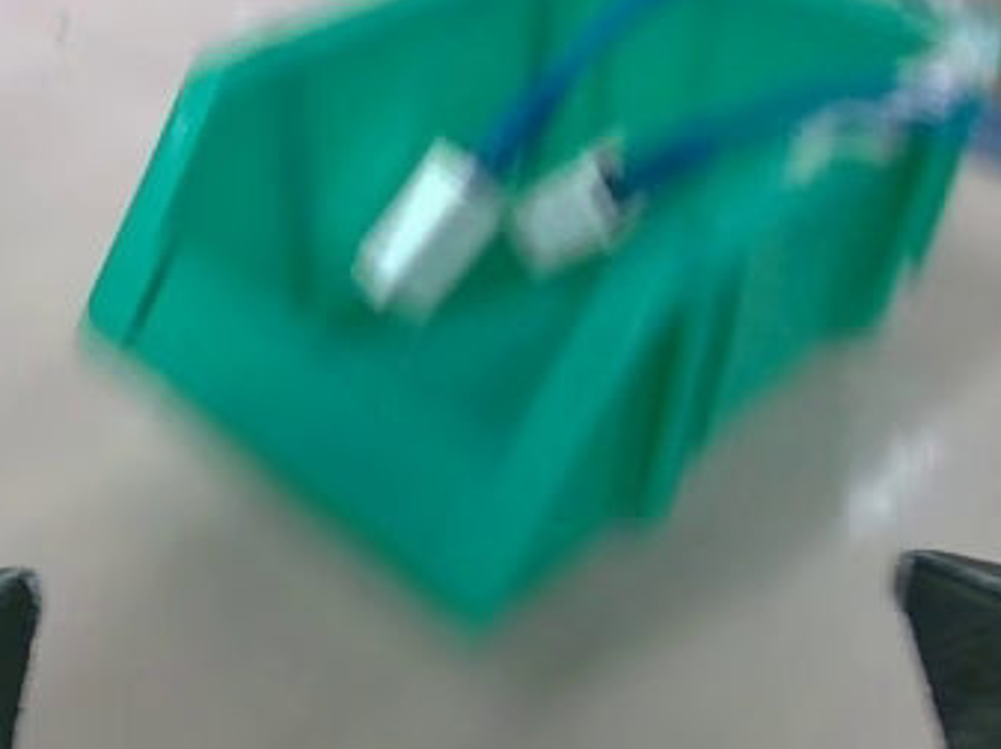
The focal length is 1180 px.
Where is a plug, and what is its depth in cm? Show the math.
Location: (444, 218)
Opposite edges: (377, 309), (479, 170)
Span in pixels = sqrt((479 - 377)**2 + (309 - 170)**2) = 172 px
True span ~ 4.1 cm
Depth = focal length * true span / span in pixels = 1180 * 4.1 / 172 = 28.1 cm
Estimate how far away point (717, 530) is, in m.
0.240
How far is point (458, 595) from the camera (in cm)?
20.3
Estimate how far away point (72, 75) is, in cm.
40.5
